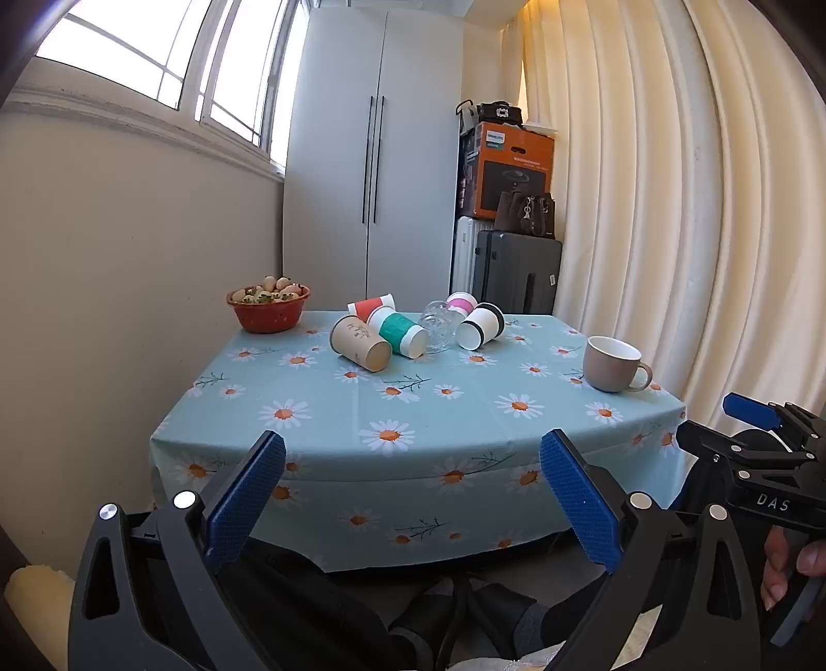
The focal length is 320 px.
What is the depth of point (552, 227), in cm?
144.6
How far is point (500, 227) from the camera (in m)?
1.484
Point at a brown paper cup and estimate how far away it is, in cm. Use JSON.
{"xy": [356, 341], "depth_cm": 47.6}
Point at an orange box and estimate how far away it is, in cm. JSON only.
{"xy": [503, 157], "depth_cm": 142.3}
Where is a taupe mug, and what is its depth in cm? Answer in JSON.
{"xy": [612, 364], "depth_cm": 42.6}
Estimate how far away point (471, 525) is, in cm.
38.7
